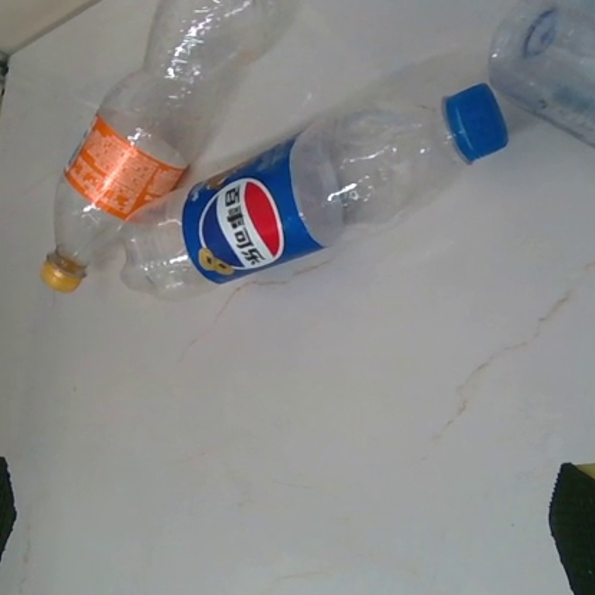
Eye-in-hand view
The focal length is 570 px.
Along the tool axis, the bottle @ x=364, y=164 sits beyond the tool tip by 20.0cm.
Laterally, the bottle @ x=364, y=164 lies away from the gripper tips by 4.0cm right.
